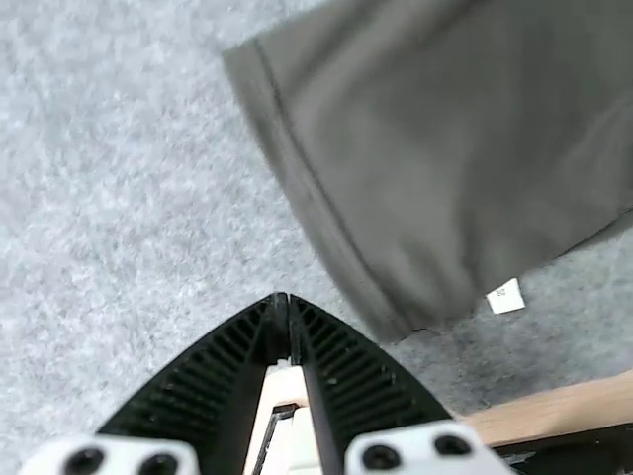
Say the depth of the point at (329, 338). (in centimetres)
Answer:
Roughly 10.8 cm.
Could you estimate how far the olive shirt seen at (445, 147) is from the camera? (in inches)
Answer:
About 8.6 in.
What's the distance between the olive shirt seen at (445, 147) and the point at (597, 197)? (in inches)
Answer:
Estimated: 3.0 in.
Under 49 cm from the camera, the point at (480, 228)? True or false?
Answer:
True
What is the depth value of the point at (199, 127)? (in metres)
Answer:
0.224 m from the camera.
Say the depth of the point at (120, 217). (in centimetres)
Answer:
Its depth is about 23.7 cm.
